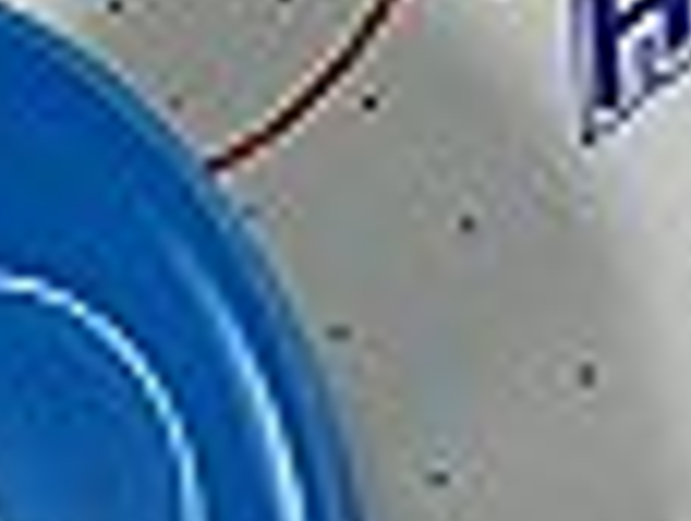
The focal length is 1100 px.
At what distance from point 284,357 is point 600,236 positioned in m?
0.06

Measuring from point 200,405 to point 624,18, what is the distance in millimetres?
76

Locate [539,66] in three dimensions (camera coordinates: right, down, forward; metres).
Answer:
(0.026, -0.027, 0.155)

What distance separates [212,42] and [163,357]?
0.06 m

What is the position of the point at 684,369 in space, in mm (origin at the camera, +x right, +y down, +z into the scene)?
(40, 13, 143)

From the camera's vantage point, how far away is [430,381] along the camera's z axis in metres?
0.16

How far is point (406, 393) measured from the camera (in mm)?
161

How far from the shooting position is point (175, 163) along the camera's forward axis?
0.11 m

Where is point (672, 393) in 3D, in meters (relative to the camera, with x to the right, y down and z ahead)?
(0.039, 0.016, 0.143)

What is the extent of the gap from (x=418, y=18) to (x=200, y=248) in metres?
0.07

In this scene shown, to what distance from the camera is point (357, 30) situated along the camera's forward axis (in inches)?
6.67

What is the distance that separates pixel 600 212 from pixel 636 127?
0.01 m

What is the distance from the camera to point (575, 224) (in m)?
0.15

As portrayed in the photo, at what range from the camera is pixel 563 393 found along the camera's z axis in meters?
0.15

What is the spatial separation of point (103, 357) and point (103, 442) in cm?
1.3

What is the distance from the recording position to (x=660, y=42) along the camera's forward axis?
5.79 inches

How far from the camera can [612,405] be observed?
0.481 feet

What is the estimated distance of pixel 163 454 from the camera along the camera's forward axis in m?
0.16
